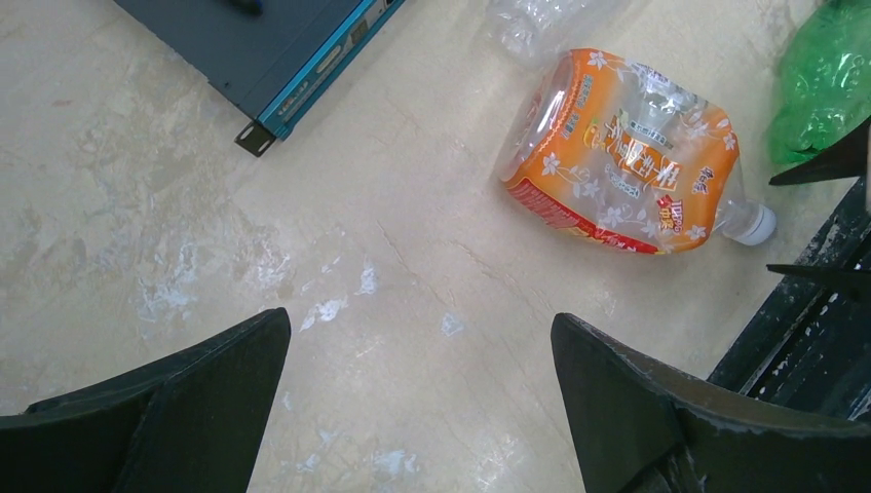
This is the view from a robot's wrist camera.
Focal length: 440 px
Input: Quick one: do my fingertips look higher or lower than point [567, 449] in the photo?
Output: Higher
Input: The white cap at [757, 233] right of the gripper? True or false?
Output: True
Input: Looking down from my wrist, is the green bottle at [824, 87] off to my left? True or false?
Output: False
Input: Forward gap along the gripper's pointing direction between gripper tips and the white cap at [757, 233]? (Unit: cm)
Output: 13.6 cm
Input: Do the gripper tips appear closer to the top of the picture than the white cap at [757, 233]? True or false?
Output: False
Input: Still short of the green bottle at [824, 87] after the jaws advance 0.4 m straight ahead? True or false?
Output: False
